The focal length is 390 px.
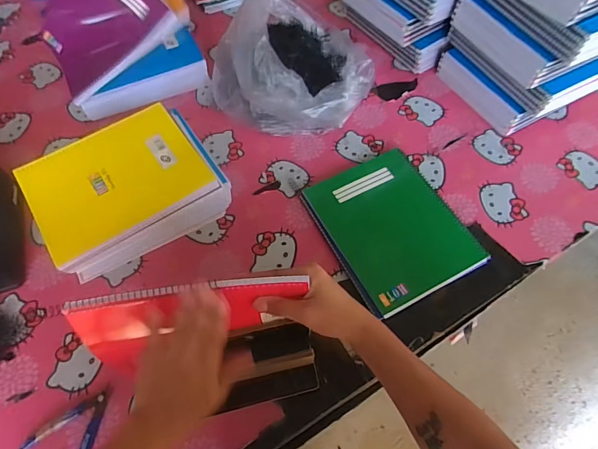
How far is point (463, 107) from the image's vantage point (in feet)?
2.655

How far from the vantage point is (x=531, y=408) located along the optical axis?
1.414m

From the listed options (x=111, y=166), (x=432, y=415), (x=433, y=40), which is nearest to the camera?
(x=432, y=415)

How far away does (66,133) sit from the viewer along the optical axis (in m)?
0.797

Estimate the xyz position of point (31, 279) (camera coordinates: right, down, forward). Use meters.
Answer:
(-0.431, 0.089, 0.631)

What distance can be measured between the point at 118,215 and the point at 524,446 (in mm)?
1542

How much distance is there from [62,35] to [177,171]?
1.491ft

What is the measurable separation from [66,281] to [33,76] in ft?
1.767

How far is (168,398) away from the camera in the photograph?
0.399 meters

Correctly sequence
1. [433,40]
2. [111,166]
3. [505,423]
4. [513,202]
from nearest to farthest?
[111,166], [513,202], [433,40], [505,423]

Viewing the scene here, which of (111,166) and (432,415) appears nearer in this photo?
(432,415)

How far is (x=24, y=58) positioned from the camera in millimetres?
916

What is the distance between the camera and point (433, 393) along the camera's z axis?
0.409 meters

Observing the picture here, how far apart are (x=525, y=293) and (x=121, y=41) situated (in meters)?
1.554

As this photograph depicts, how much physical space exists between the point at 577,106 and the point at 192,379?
2.929 ft

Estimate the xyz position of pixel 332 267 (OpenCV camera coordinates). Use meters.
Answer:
(0.054, 0.070, 0.638)

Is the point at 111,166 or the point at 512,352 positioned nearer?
the point at 111,166

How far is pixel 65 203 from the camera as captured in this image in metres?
0.586

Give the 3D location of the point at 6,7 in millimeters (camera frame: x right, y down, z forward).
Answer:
(-762, -563, 1017)

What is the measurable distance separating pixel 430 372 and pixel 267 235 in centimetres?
34.3

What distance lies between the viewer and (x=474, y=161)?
2.434ft

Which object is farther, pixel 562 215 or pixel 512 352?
pixel 512 352

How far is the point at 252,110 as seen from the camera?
2.357 feet
